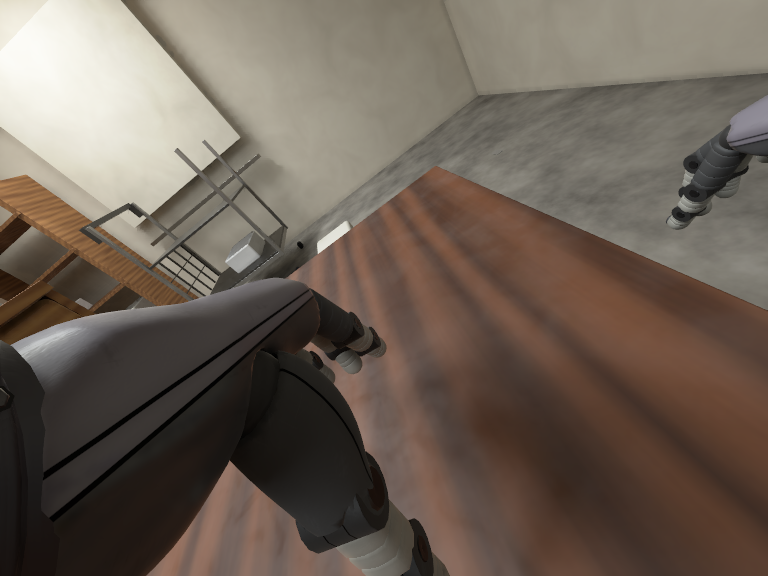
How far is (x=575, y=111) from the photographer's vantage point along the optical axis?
2.032m

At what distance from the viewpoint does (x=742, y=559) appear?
0.103 meters

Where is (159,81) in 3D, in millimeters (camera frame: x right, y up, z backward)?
(-2090, 1923, -2738)

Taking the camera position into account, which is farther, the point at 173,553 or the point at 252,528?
the point at 173,553

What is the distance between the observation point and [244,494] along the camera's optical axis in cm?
25.2

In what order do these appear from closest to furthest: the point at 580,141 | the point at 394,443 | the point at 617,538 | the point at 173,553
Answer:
the point at 617,538 → the point at 394,443 → the point at 173,553 → the point at 580,141

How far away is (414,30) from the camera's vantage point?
3.079 meters

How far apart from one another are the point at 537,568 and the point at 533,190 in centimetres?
190.0

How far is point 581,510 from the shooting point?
13.3 cm

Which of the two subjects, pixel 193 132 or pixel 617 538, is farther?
pixel 193 132

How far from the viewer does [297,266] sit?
10.148 feet

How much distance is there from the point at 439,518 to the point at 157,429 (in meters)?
0.170

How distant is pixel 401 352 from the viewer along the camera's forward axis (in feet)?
0.851

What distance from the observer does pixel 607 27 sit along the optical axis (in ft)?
5.886

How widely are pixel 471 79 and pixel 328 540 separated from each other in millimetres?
4305

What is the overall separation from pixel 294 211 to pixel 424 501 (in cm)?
391.0

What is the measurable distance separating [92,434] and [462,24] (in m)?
4.068

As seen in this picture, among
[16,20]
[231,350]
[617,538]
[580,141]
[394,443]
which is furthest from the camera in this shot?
[16,20]

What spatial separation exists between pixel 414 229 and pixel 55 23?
4003 mm

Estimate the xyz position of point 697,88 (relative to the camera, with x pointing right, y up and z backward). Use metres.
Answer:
(1.609, 1.024, -1.509)

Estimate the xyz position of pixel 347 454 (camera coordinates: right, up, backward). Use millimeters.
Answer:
(-10, -44, -78)

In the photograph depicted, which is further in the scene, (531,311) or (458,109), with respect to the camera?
(458,109)

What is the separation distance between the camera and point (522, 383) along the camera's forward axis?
0.184m
